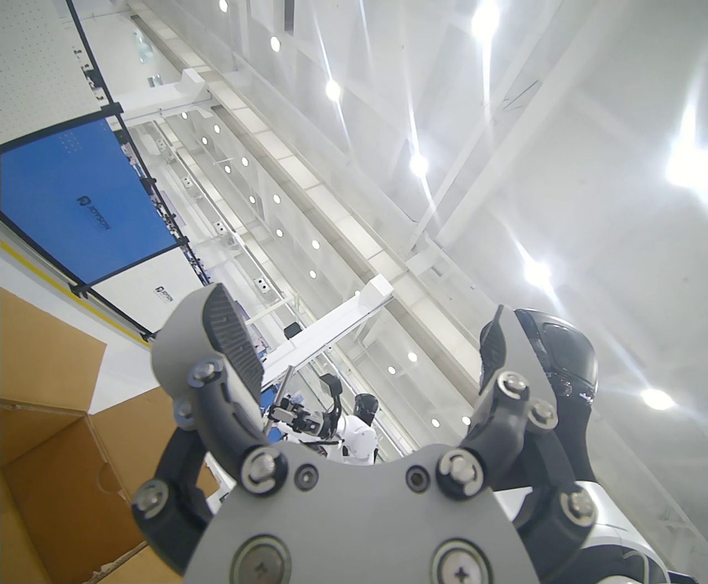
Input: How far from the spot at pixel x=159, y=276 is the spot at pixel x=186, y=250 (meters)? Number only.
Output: 0.44
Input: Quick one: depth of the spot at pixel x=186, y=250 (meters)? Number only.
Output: 2.87
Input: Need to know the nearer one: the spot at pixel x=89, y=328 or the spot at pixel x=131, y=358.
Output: spot at pixel x=89, y=328
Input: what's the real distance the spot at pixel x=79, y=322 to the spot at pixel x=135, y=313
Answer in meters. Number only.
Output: 0.99
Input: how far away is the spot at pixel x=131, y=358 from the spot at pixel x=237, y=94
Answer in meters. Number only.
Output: 6.93
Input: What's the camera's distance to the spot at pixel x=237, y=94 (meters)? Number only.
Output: 6.54
